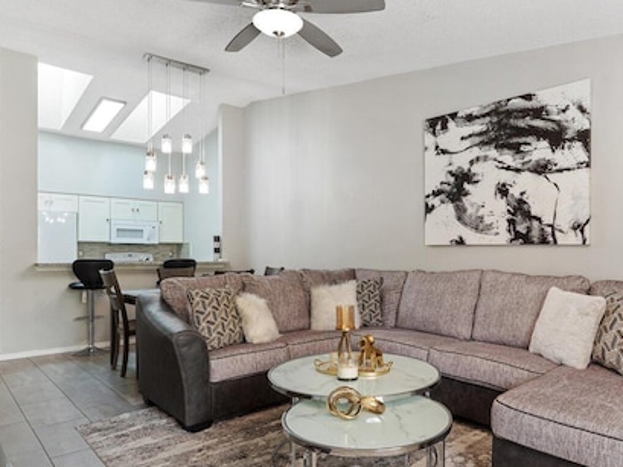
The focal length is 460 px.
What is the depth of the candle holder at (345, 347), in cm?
235.4
